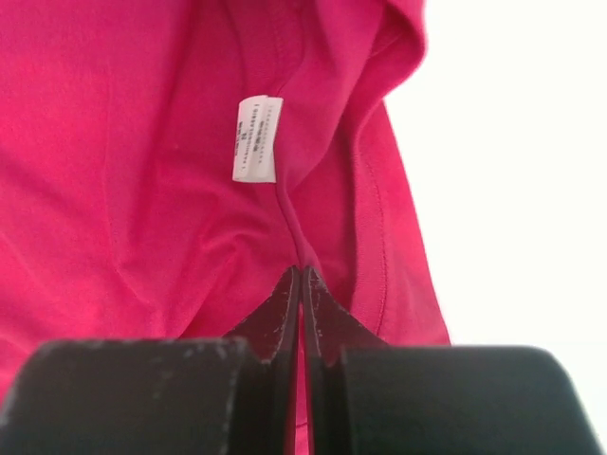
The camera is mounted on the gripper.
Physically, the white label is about 3.7 cm in length.
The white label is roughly 1.7 cm across.
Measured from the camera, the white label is 15.7 cm away.
